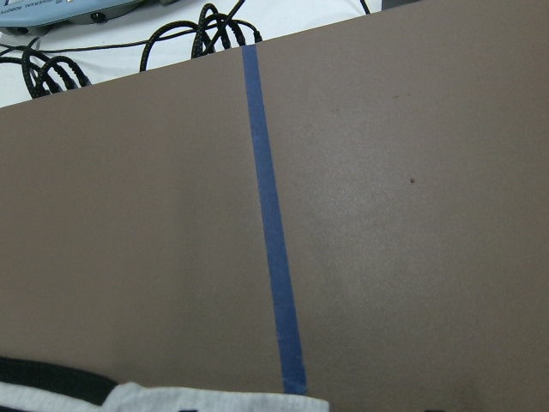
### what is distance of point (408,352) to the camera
17.1 cm.

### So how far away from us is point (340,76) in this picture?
25.7 cm.

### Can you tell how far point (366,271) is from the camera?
19.1 cm.

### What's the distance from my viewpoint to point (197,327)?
19.2 cm.

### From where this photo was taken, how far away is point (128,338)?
19.6 cm.

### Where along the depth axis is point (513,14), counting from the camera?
25.7 cm.

